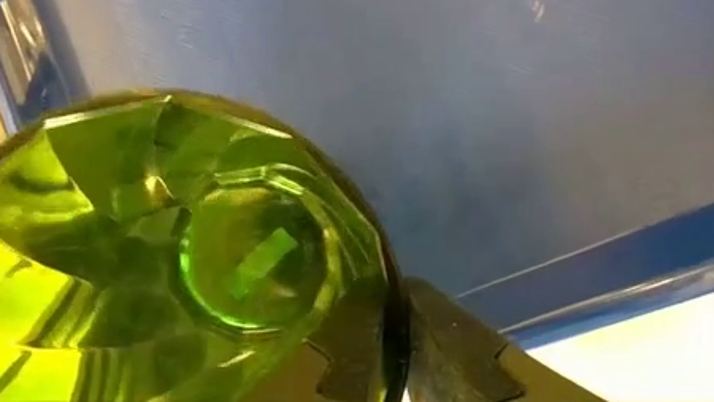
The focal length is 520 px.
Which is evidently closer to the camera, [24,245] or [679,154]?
[24,245]

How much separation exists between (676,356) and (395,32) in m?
0.147

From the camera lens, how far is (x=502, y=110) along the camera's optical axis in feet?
0.580

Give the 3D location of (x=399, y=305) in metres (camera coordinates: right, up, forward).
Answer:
(0.008, -0.020, 0.097)

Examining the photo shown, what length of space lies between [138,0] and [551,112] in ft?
0.585

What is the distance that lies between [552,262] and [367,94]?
0.089 m

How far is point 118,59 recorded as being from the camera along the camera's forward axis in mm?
228

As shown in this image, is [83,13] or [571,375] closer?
[571,375]

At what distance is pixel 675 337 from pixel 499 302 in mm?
59

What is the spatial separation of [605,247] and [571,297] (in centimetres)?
2.0

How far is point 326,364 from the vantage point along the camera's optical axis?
0.219 ft

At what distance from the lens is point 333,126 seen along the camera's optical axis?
0.643ft

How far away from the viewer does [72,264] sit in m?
0.113

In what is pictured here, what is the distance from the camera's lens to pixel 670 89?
161 mm

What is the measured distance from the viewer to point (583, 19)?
168mm

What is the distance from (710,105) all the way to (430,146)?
0.086 metres

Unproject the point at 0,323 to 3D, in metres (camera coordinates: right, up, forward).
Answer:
(-0.076, -0.026, 0.106)

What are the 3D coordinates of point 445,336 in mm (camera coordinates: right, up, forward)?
(13, -20, 77)

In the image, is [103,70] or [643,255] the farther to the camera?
[103,70]

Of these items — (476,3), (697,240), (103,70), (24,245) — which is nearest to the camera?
(24,245)

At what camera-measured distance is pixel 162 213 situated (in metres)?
0.117

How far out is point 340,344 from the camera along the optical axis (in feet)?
0.242

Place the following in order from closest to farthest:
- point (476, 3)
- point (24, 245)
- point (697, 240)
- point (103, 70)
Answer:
point (24, 245), point (697, 240), point (476, 3), point (103, 70)
